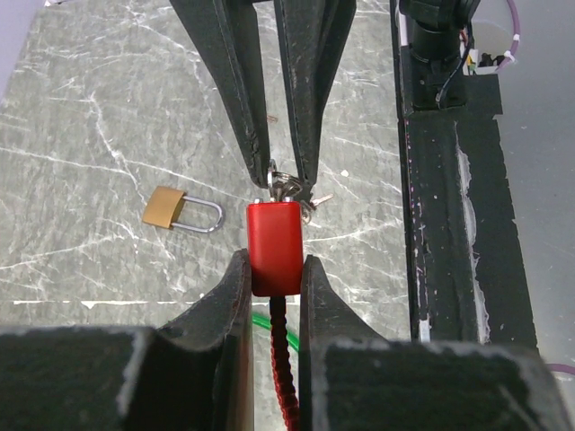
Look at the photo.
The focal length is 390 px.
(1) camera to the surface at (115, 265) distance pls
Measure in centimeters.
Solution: Approximately 54.5 centimeters.
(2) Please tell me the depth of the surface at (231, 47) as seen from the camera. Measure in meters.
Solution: Approximately 0.116 meters.
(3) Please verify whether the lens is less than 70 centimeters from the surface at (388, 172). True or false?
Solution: True.
